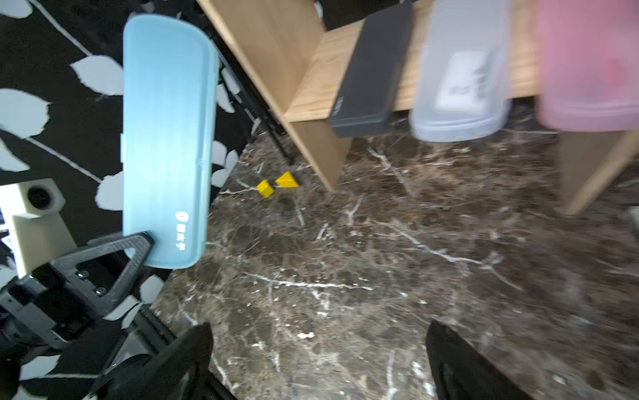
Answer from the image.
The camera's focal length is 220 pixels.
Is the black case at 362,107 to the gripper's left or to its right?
Right.
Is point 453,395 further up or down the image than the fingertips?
Down.
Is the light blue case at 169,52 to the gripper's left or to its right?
Left.
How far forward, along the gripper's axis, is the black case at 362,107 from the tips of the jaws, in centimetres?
20.2 centimetres.
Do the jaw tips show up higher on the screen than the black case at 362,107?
No.
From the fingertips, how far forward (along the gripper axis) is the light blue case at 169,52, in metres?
0.163 metres.
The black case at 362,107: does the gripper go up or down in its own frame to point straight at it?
Up.
